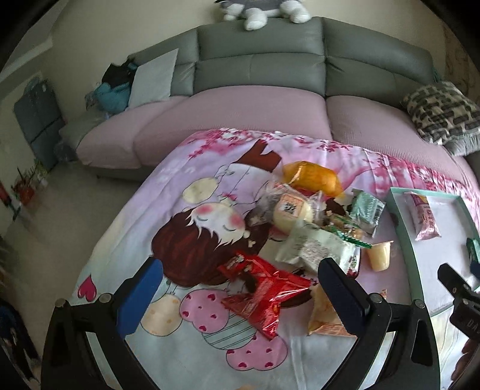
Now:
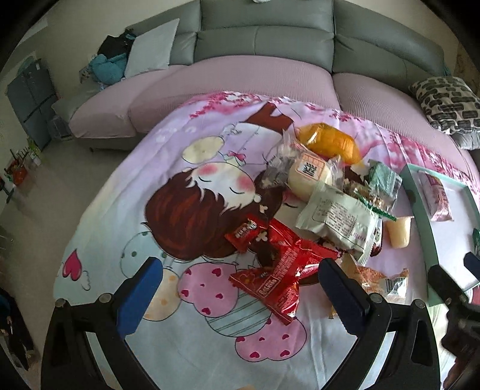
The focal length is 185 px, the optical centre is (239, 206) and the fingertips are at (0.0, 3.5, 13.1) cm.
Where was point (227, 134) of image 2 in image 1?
[222, 175]
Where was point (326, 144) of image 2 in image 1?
[308, 181]
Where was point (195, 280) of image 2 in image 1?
[194, 303]
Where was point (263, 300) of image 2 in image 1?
[248, 320]
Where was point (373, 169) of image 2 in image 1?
[355, 198]
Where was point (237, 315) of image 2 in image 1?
[229, 331]
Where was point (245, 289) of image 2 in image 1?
[234, 310]
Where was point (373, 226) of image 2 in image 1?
[348, 255]
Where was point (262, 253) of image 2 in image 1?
[249, 282]
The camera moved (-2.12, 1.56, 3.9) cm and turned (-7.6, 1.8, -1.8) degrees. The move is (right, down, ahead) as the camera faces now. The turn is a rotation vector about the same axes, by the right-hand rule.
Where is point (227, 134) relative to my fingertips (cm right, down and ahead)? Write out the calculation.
Same point in image 1: (222, 175)
Lens distortion: too large to triangulate
Depth ≈ 28.6 cm
Right of the camera ≈ -1.9 cm
Down from the camera ≈ -11.8 cm
Offset = (right, down, depth) - fingertips = (-1.9, -11.8, 28.6) - (0.0, 3.5, 13.1) = (-1.9, -15.3, 15.5) cm
Between the fingers? no
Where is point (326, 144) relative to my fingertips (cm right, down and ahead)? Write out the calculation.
Same point in image 1: (308, 181)
Lens distortion: too large to triangulate
Depth ≈ 22.9 cm
Right of the camera ≈ 12.3 cm
Down from the camera ≈ -8.8 cm
Offset = (right, down, depth) - fingertips = (12.3, -8.8, 22.9) - (0.0, 3.5, 13.1) = (12.3, -12.3, 9.8) cm
Between the fingers? no
